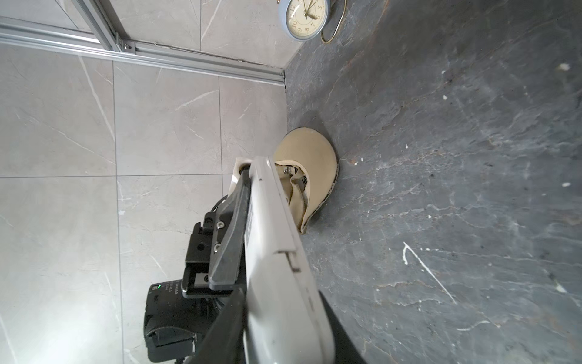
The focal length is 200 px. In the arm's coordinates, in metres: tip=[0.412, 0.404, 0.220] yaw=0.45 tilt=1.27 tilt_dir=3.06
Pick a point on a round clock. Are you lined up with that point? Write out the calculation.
Round clock: at (304, 15)
Spot straight below the gripper: (511, 251)
Error right in the picture ≈ -0.207 m
Error up in the picture ≈ 0.325 m
Picture right, in the arm's axes = (cos(yaw), sin(yaw)) = (cos(0.45), sin(0.45)) = (0.900, 0.435)
Picture up, in the arm's axes = (-sin(yaw), cos(yaw)) = (-0.435, 0.900)
Move = error right × picture right + error up × picture up = -0.207 × (0.900, 0.435) + 0.325 × (-0.435, 0.900) = (-0.328, 0.202) m
Goal = tip + move = (0.412, 0.404) + (-0.328, 0.202) = (0.084, 0.606) m
Length of the move = √((-0.328)² + 0.202²) = 0.385 m
Lined up (within 0.02 m)? 0.385 ≥ 0.02, so no
